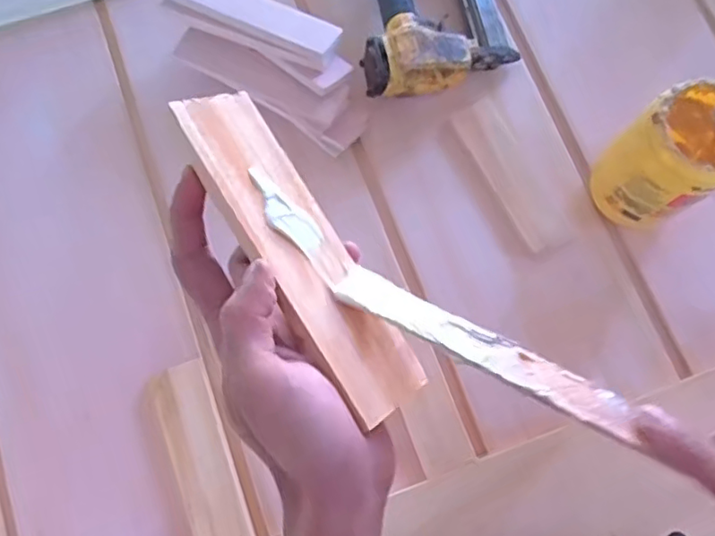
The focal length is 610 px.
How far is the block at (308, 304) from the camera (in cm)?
29.7
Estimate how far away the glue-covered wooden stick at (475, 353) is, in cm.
28.3
